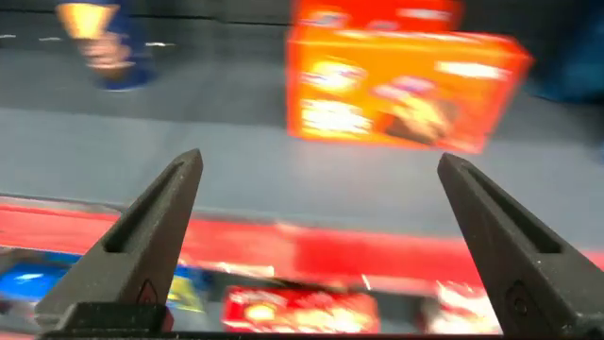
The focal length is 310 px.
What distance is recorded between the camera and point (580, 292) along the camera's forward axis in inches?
2.61

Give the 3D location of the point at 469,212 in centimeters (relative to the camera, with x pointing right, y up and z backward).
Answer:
(5.6, -1.4, -10.2)

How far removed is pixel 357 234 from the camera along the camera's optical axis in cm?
23.2

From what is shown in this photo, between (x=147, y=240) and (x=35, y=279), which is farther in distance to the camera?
(x=35, y=279)

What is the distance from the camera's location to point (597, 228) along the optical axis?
22.8cm

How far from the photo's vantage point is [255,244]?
0.25m

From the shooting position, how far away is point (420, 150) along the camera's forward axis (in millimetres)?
295

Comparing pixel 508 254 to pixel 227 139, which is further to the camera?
pixel 227 139

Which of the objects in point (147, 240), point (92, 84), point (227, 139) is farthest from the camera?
point (92, 84)

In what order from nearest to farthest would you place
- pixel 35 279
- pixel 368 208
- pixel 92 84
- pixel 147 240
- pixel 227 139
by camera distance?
pixel 147 240 → pixel 368 208 → pixel 227 139 → pixel 92 84 → pixel 35 279

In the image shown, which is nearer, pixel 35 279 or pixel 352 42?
pixel 352 42

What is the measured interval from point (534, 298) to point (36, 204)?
32.4 centimetres

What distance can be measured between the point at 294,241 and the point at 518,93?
33.4cm

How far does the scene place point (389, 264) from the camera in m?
0.24

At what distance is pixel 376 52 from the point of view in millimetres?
253

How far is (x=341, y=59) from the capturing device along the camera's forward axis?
0.856ft

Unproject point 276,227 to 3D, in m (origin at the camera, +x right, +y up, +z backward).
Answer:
(-0.018, -0.044, -0.238)

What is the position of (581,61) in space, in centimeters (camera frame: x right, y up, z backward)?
(31.1, 12.0, -33.9)

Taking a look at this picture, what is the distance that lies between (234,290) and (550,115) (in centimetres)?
48.5

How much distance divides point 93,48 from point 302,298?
17.14 inches

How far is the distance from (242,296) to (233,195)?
0.953ft

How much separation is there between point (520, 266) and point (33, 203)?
32.4 cm

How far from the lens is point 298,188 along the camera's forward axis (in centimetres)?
25.8
